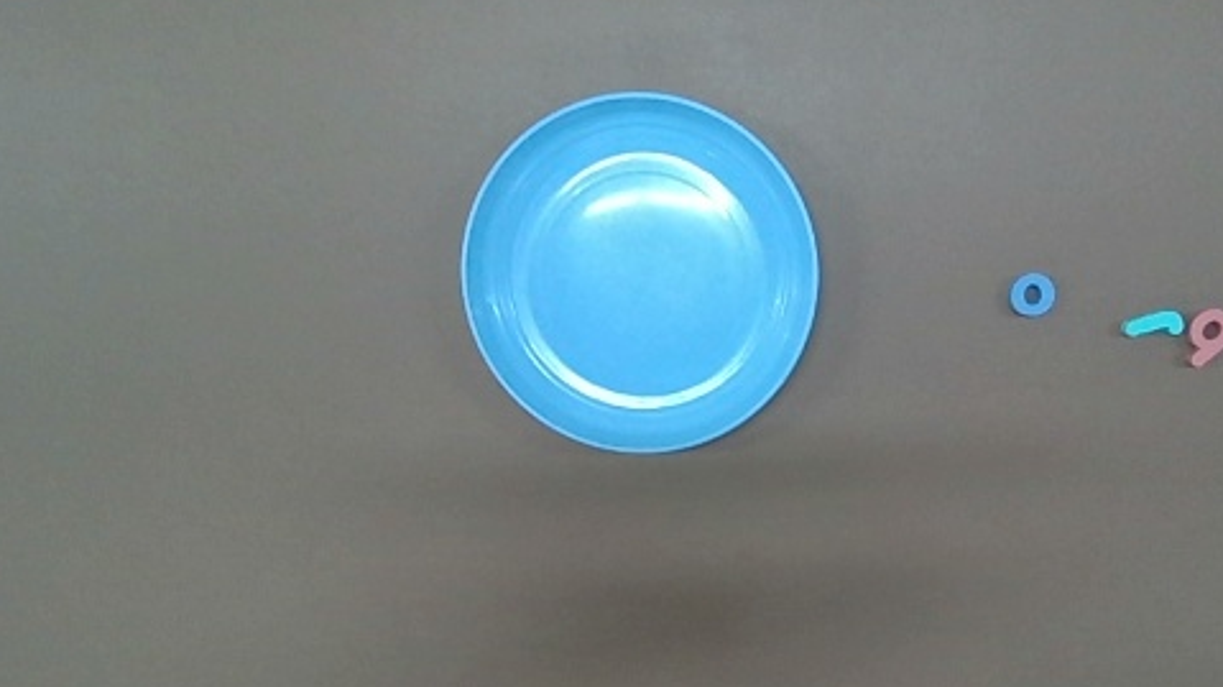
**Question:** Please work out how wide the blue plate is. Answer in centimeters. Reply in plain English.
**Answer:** Close to 19.6 centimeters.

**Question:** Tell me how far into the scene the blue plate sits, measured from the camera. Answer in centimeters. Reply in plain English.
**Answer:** That's 56.4 centimeters.

